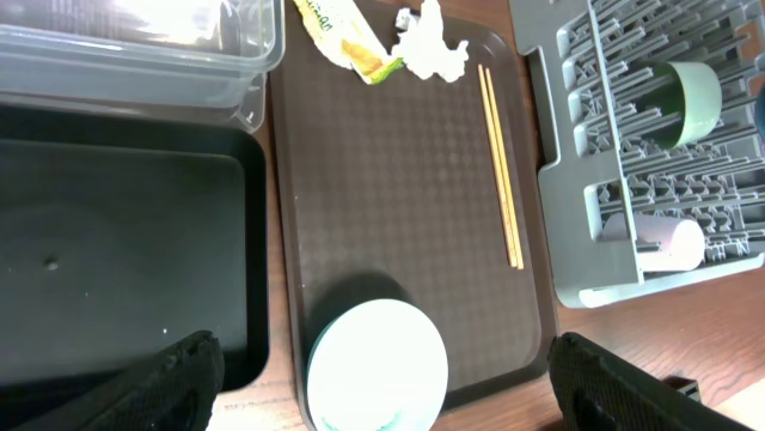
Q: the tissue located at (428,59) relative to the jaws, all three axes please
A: Right: 44 millimeters, up: 41 millimeters, forward: 363 millimeters
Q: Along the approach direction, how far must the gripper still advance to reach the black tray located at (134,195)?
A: 187 millimeters
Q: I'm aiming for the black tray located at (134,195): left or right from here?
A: Left
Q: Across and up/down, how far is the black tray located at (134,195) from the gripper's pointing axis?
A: Left: 183 millimeters, down: 38 millimeters
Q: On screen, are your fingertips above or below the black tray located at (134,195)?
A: Below
